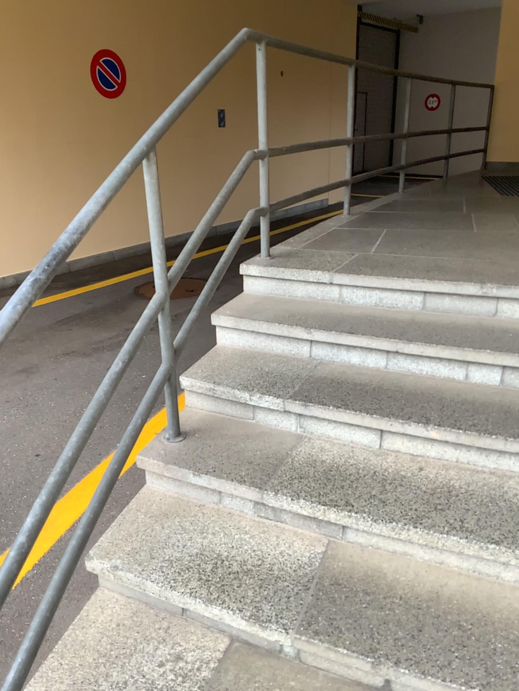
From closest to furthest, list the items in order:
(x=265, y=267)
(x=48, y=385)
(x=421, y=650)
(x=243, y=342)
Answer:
1. (x=421, y=650)
2. (x=243, y=342)
3. (x=265, y=267)
4. (x=48, y=385)

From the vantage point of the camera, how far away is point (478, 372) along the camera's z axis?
6.61ft

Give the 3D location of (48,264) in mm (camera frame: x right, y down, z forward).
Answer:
(-456, -160, 1246)

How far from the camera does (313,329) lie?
2230 mm

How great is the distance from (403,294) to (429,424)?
0.71 m

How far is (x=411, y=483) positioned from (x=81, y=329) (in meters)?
3.35

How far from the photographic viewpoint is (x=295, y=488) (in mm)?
1732

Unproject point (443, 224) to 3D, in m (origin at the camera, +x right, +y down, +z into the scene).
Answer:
(1.07, -0.66, 3.31)

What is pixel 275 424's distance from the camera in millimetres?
2021

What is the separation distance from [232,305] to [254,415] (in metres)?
0.58

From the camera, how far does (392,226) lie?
326 cm

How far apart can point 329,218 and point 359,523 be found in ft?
7.11

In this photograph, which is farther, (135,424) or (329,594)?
(135,424)

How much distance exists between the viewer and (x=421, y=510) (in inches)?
63.1

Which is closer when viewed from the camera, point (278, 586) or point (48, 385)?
point (278, 586)

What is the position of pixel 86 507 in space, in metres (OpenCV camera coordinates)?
(-0.48, 0.47, 1.59)

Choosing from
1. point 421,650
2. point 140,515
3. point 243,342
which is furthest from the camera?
point 243,342

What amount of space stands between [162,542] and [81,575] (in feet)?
0.82

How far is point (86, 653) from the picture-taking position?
1.51 meters

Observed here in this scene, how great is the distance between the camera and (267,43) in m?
2.56

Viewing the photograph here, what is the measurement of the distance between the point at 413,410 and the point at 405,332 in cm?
40

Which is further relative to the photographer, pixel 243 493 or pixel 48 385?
pixel 48 385

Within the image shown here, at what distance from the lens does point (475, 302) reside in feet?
7.41
